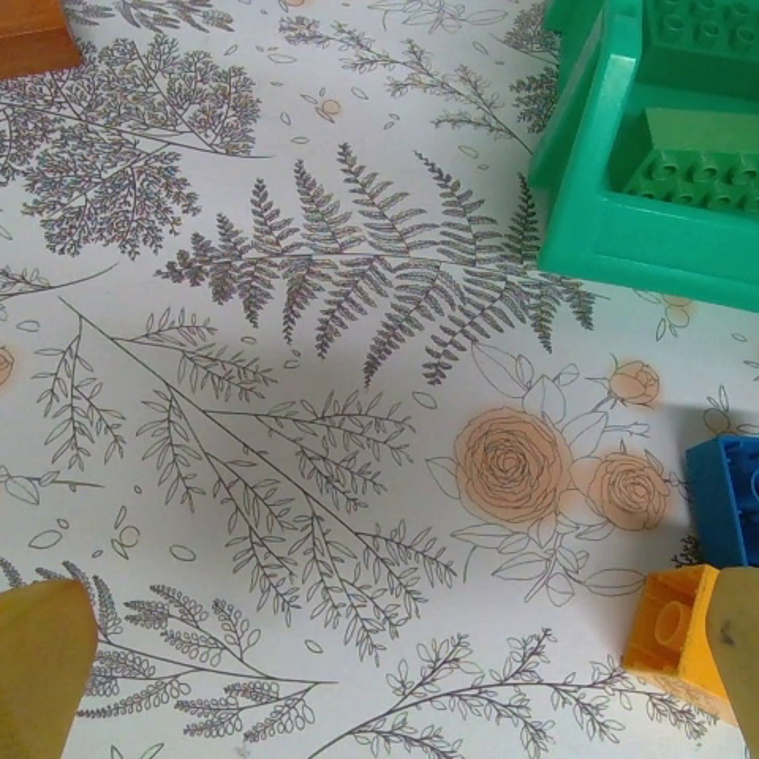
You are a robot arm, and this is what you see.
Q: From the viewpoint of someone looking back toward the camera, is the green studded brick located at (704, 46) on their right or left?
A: left
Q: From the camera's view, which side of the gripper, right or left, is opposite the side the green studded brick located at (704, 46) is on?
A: left
